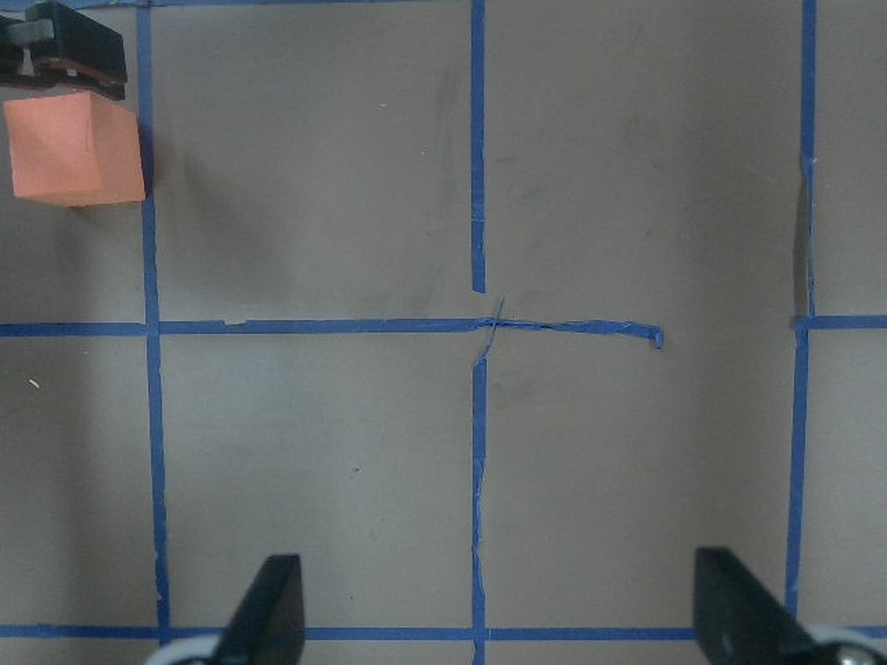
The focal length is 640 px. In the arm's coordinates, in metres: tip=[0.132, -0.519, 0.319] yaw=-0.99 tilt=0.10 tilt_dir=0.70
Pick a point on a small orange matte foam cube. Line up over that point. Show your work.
Small orange matte foam cube: pixel (75, 153)
Going straight down, the gripper lands at: (471, 407)
Gap right in the picture ≈ -0.253 m
Gap up in the picture ≈ 0.179 m
Picture right, in the arm's axes = (cos(yaw), sin(yaw)) = (cos(-0.99), sin(-0.99)) = (0.549, -0.836)
Picture up, in the arm's axes = (-sin(yaw), cos(yaw)) = (0.836, 0.549)
Move = gap right * picture right + gap up * picture up = -0.253 * (0.549, -0.836) + 0.179 * (0.836, 0.549) = (0.011, 0.310) m
New position = tip + move = (0.132, -0.519) + (0.011, 0.310) = (0.143, -0.209) m
Distance to move = sqrt(0.011^2 + 0.310^2) = 0.310 m
Lined up to begin with (within 0.02 m)? 0.310 >= 0.02, so no
